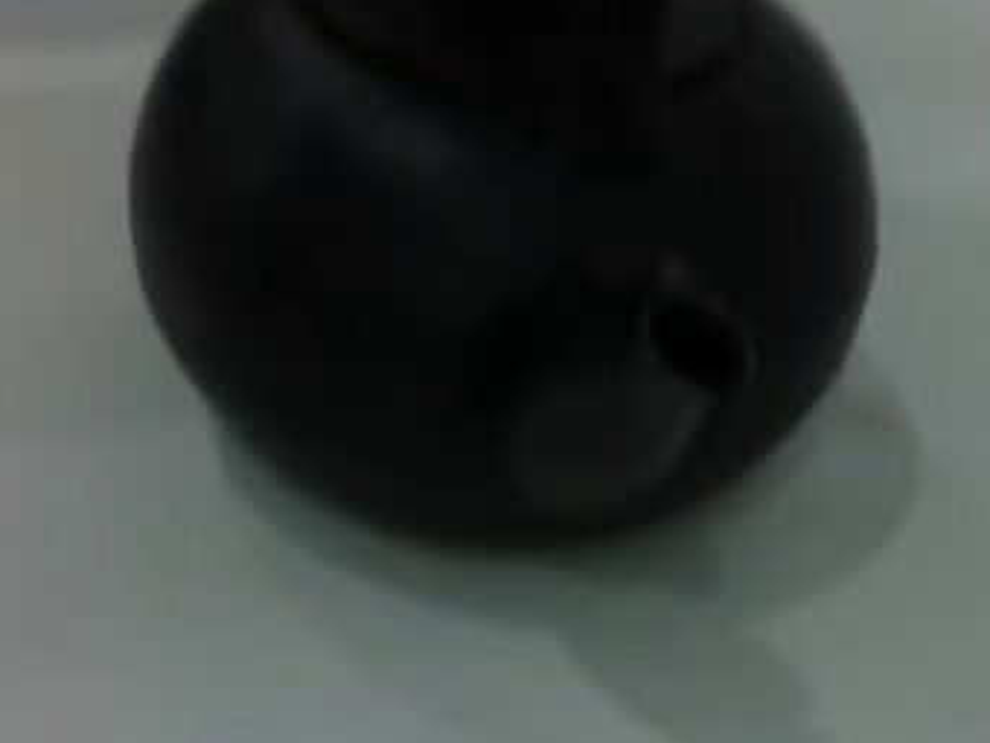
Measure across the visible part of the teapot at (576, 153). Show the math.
Actual size ≈ 11.8 cm
Endpoints: (227, 422), (777, 0)
Size in pixels = sqrt((777 - 227)^2 + (422 - 0)^2) = 693 px
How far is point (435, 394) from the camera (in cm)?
26.9
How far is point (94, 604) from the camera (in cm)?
29.8
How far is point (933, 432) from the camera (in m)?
0.360
